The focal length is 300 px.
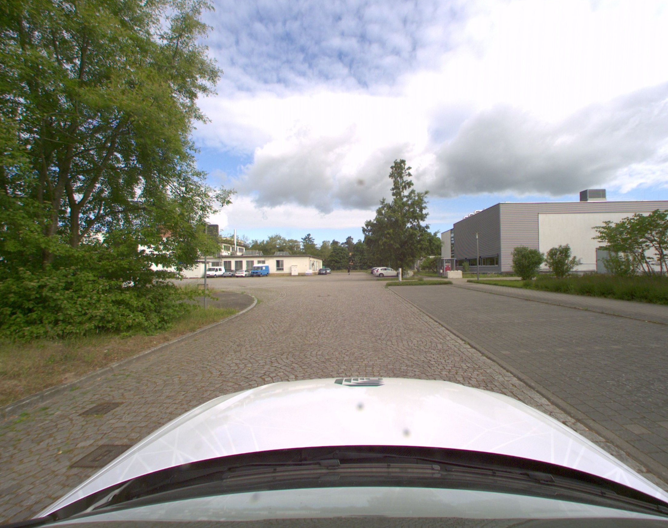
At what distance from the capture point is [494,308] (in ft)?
31.3

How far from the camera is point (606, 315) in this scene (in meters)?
7.30

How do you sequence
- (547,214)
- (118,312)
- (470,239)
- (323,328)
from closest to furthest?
(118,312)
(323,328)
(547,214)
(470,239)

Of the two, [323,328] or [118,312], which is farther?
[323,328]

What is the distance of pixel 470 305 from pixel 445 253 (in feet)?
159

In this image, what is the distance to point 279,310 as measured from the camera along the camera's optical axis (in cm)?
1109

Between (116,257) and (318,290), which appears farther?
(318,290)

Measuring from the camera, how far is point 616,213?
32.4m

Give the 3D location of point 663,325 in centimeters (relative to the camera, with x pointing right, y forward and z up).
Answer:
(718, 589, -131)

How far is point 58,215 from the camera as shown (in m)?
6.24

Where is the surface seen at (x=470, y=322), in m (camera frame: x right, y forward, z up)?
(3.56, 7.39, -1.50)

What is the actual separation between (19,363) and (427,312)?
901 centimetres

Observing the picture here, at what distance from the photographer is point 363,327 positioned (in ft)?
24.7

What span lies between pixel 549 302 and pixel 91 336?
12895mm

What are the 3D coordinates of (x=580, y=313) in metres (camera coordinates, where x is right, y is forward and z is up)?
(6.85, 7.66, -1.36)

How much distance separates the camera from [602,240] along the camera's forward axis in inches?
501

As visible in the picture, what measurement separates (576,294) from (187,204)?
15.0 metres

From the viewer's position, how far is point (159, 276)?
8.72 m

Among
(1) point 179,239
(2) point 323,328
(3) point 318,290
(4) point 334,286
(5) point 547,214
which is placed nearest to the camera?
(1) point 179,239

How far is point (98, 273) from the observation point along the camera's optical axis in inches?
244

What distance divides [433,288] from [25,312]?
1748 cm

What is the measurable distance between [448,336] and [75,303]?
724 cm

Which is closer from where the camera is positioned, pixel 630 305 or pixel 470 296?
pixel 630 305
